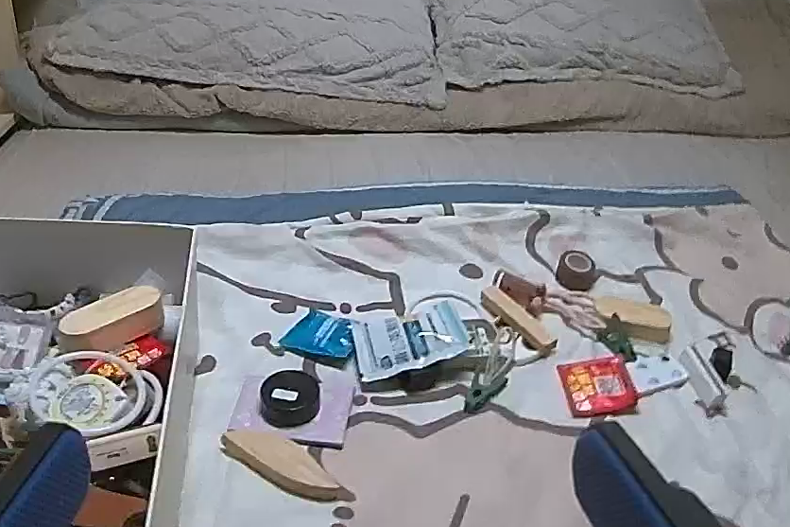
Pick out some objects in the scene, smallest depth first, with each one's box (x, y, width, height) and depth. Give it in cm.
- coiled white cable: [27, 350, 136, 90], 37.6 cm
- wooden comb: [221, 430, 121, 71], 40.6 cm
- red packet: [81, 335, 91, 48], 43.0 cm
- black round tape roll: [260, 370, 60, 58], 45.4 cm
- red packet: [557, 356, 81, 62], 46.6 cm
- purple square card: [228, 369, 129, 79], 48.4 cm
- blue packet: [279, 310, 75, 52], 52.3 cm
- black round tape roll: [556, 250, 42, 41], 57.5 cm

